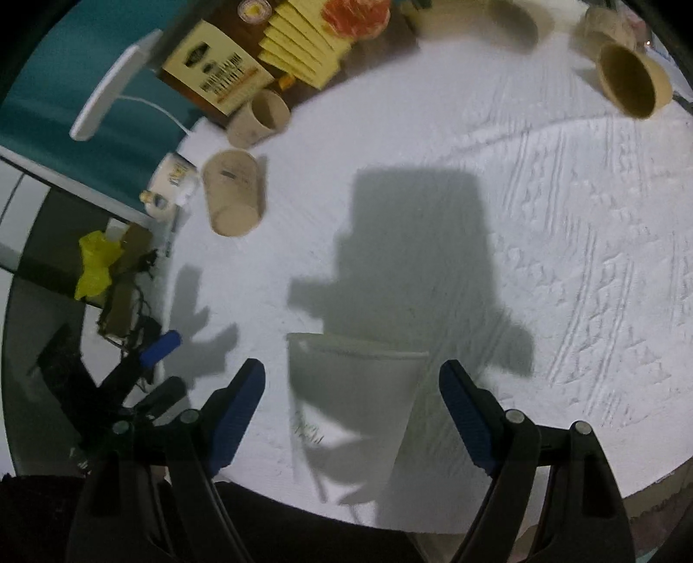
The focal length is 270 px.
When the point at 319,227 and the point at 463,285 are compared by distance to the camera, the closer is the point at 463,285.
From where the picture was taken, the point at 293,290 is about 24.0 centimeters away.
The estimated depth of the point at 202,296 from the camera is 33.1 centimeters.
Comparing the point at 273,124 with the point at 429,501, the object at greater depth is the point at 273,124.
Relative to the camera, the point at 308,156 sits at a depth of 29.0 centimeters.
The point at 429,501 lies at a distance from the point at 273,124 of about 47.4 centimeters.
